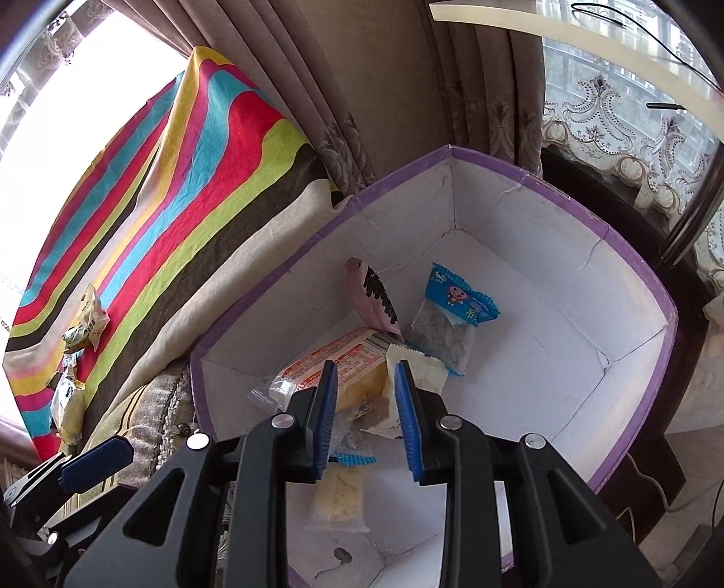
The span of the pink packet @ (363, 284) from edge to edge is 1.1 inches.
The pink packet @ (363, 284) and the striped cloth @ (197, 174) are 10.5 inches apart.
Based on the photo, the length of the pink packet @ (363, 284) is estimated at 2.9 inches.
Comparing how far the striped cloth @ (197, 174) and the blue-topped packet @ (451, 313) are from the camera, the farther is the striped cloth.
